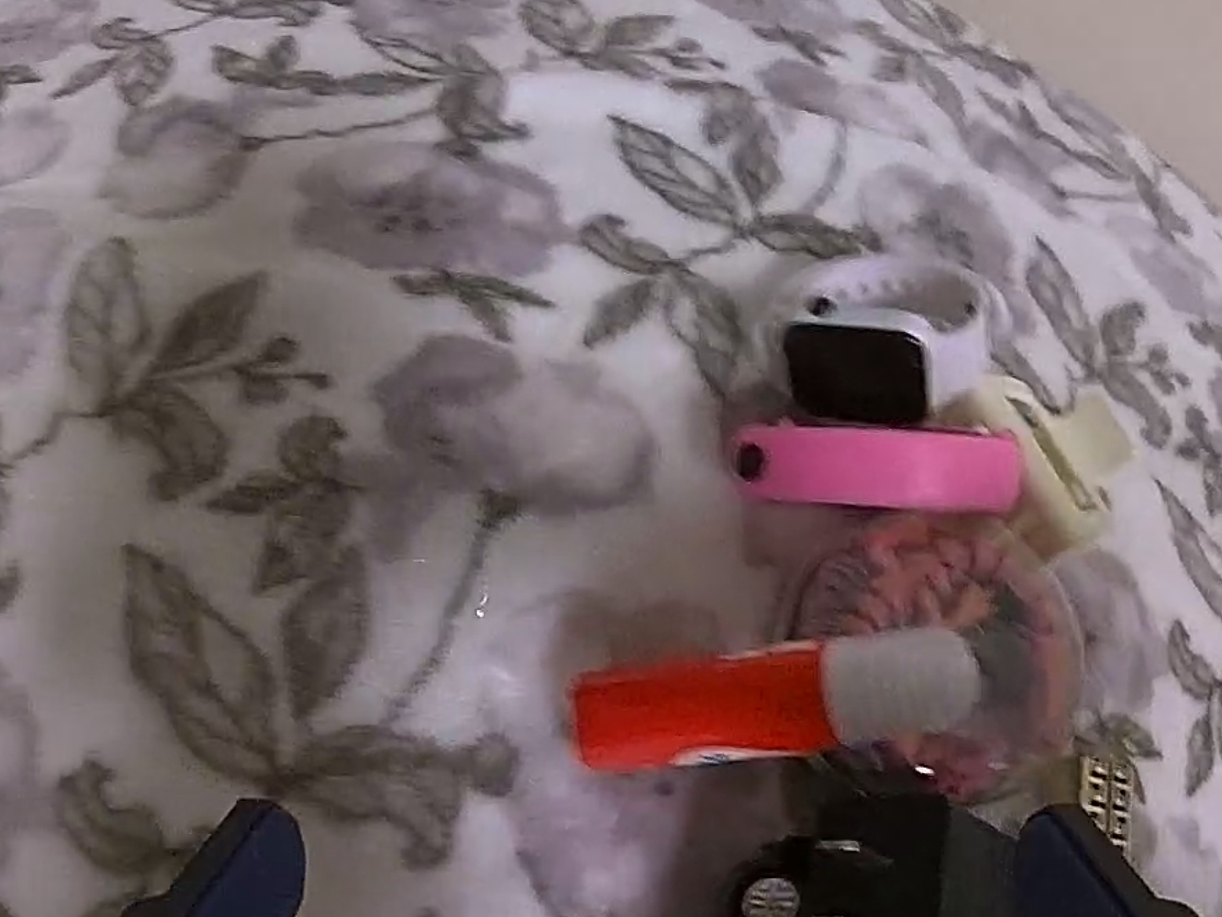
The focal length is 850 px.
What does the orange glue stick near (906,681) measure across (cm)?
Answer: 1.9 centimeters
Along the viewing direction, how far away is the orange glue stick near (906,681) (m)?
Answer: Roughly 0.135 meters from the viewpoint.
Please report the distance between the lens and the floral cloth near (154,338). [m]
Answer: 0.177 meters.
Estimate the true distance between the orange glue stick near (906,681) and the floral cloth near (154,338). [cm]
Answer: That's roughly 18.5 centimeters.
